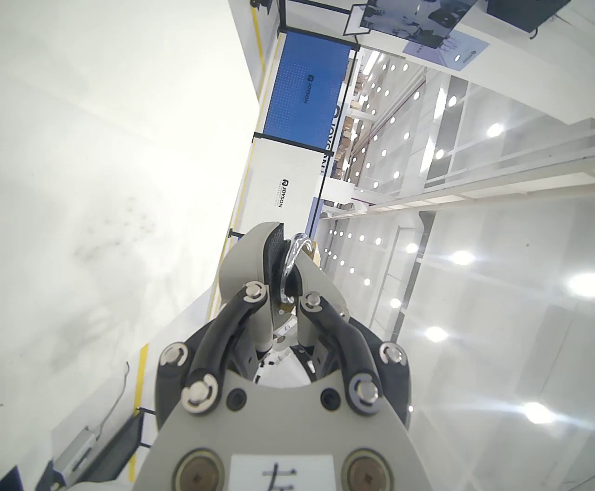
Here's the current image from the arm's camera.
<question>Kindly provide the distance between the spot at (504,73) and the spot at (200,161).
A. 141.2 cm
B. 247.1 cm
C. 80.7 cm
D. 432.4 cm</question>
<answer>D</answer>
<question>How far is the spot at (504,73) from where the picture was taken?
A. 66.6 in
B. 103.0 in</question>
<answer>B</answer>
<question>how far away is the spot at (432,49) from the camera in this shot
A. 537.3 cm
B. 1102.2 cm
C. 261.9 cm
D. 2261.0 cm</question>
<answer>C</answer>
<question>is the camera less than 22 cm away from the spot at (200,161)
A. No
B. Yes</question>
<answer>A</answer>
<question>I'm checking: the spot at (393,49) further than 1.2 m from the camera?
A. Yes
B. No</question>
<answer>A</answer>
